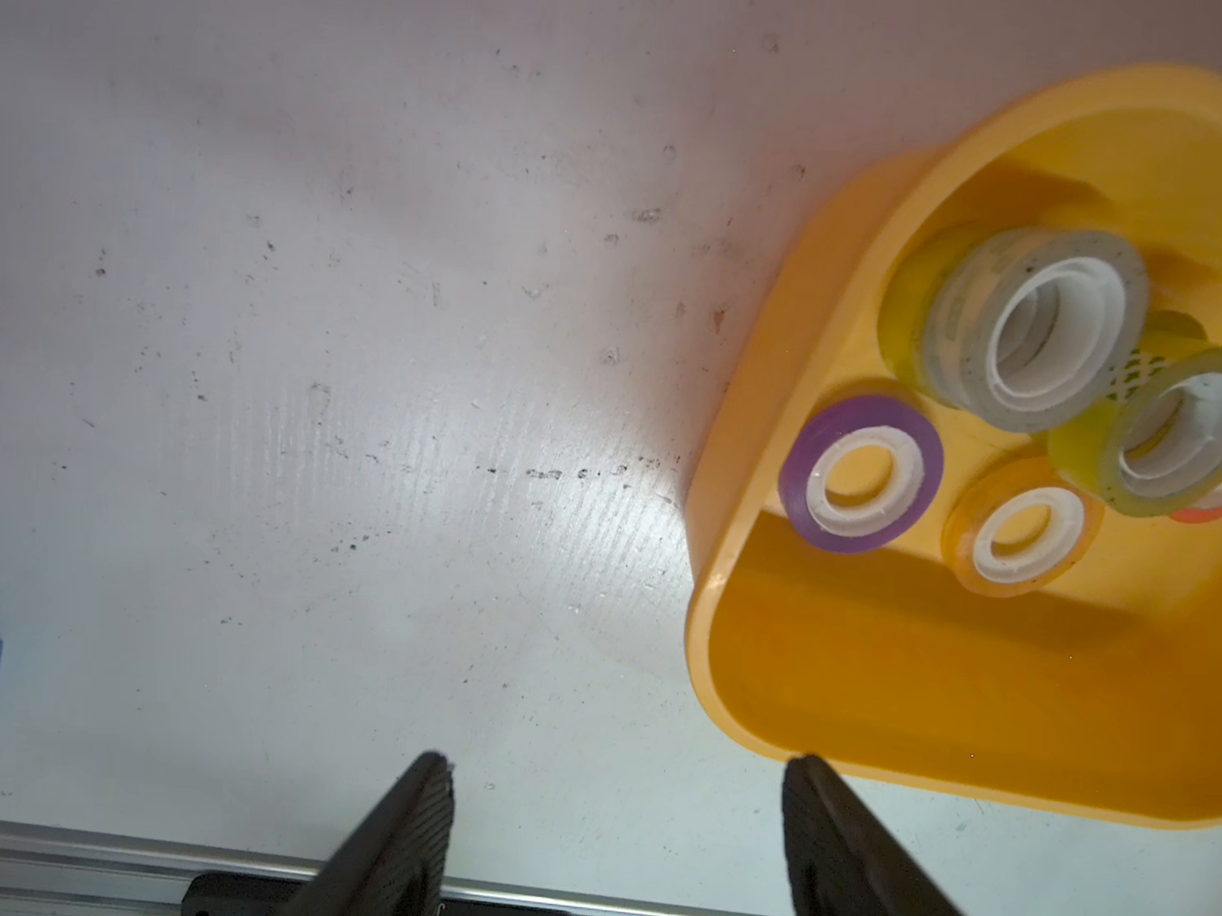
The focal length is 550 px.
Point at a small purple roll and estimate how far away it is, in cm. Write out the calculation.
Position in the image: (874, 420)
Edge pixels: (821, 548), (901, 402)
Size in the image = √((901 − 821)² + (548 − 402)²) = 166 px
True size ≈ 5.3 cm
Distance = focal length × true size ÷ size in the image = 550 × 5.3 ÷ 166 = 17.6 cm
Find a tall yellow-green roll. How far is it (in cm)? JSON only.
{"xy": [1160, 440], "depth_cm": 16.5}
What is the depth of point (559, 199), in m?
0.148
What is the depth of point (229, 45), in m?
0.129
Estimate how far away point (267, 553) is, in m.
0.191
